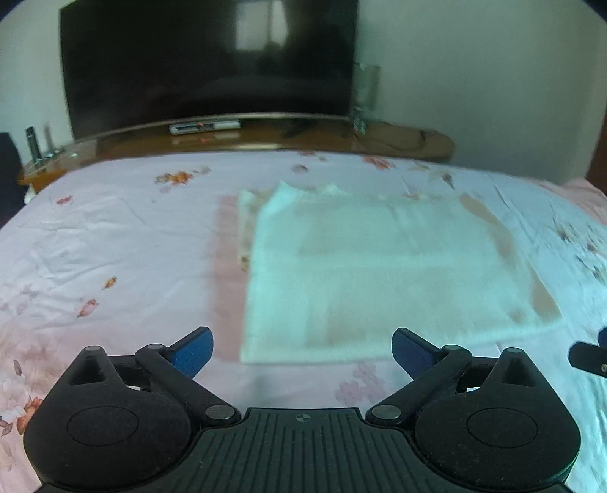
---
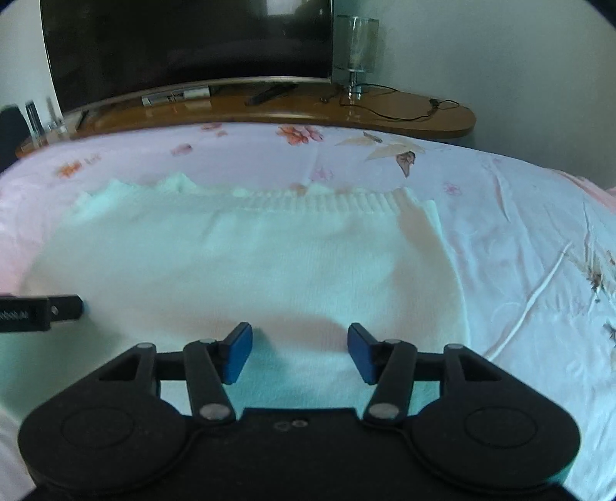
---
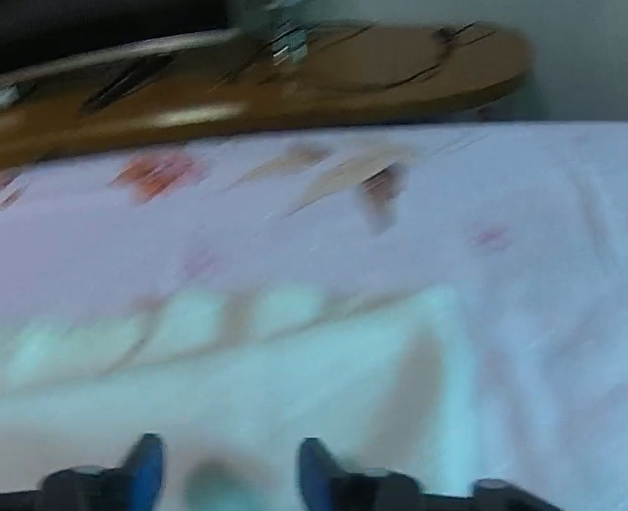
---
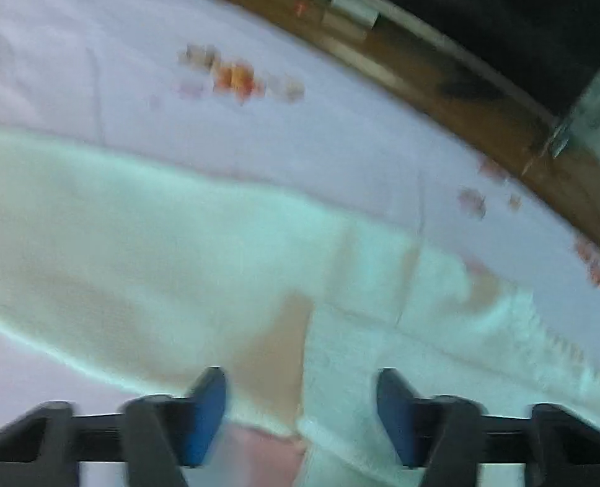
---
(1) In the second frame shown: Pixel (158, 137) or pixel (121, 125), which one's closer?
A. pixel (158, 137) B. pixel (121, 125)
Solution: A.
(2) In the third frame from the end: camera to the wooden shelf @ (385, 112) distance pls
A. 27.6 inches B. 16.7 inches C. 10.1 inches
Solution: A.
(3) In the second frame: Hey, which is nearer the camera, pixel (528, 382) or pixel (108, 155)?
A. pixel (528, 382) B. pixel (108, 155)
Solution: A.
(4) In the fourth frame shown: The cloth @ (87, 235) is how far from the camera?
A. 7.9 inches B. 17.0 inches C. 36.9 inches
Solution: A.
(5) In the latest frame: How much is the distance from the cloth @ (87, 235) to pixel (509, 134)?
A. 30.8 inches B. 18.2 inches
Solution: A.
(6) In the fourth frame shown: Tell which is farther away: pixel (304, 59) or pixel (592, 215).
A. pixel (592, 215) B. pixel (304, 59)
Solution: A.
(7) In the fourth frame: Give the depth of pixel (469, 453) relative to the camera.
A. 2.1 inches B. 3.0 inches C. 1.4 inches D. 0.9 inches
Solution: B.
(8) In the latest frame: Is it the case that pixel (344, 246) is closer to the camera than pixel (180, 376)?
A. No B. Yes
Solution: A.
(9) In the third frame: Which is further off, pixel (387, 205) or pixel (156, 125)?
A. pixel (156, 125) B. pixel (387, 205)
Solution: A.
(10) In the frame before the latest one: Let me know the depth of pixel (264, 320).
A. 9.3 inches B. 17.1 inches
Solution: A.
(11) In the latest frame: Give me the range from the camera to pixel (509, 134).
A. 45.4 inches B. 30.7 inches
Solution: B.
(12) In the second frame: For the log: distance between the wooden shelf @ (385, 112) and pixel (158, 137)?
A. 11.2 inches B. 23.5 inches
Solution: B.
